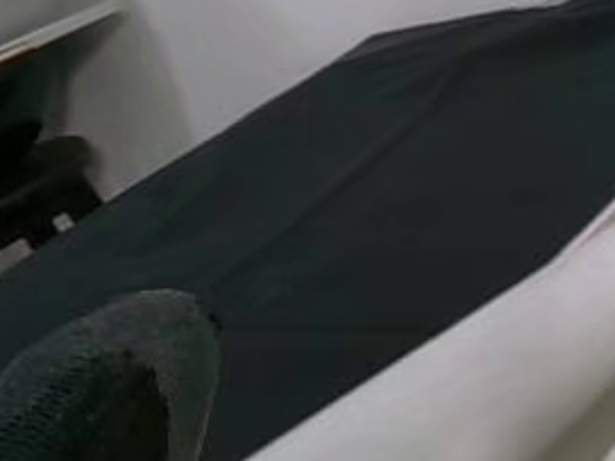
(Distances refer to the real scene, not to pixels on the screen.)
How far do you reckon the spot at [87, 455] is from the spot at [173, 87]?
Answer:
34.0 inches
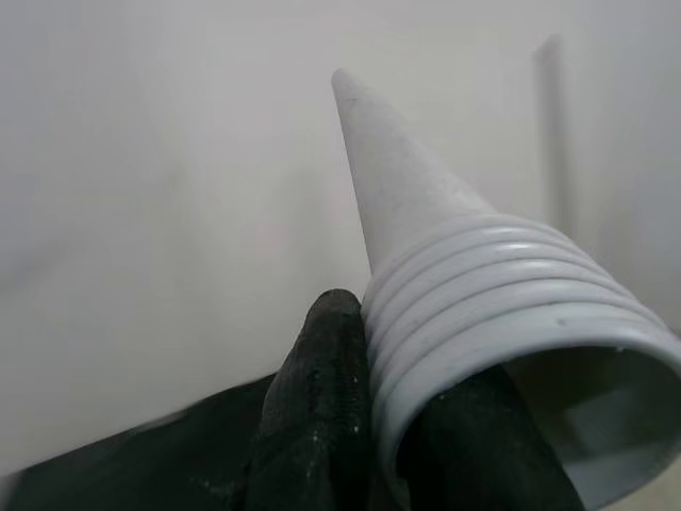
How far do you reckon the spot at [369, 325] is from the spot at [659, 334]?
Answer:
1.6 inches
